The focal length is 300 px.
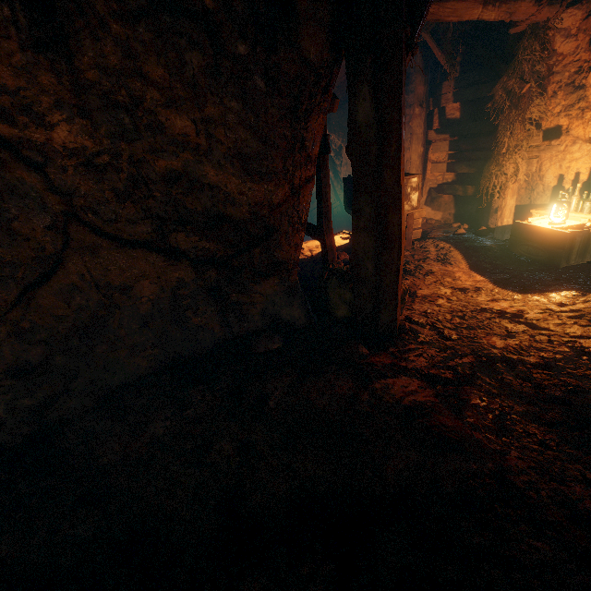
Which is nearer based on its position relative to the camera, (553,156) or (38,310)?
(38,310)

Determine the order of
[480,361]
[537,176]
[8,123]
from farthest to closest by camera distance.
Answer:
[537,176] → [480,361] → [8,123]

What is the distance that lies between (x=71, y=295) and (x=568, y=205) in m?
7.04

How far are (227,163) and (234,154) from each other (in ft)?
0.34

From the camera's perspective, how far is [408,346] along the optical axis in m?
3.44

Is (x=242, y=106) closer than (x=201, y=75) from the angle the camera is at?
No

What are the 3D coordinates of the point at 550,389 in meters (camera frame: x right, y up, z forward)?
(2.31, -0.85, 2.67)

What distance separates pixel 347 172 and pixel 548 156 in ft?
24.4

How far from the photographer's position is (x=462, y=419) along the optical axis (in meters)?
2.52

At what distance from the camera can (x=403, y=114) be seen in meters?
2.68

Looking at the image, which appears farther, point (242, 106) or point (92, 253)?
point (92, 253)

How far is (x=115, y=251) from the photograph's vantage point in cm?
298

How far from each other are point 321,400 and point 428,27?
7810 mm

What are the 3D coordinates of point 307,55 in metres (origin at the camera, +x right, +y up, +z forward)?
(0.12, 2.23, 2.76)

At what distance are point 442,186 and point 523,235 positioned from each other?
306cm

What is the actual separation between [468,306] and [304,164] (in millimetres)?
2936

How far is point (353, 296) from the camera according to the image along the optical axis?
3.89 m

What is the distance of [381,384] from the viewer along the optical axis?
289 cm

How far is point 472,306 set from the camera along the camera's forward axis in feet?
13.4

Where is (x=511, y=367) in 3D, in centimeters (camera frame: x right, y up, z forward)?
(215, -72, 295)

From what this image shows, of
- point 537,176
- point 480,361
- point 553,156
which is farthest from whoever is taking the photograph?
point 537,176

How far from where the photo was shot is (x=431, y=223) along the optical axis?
8008 mm

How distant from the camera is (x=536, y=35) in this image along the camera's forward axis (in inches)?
196
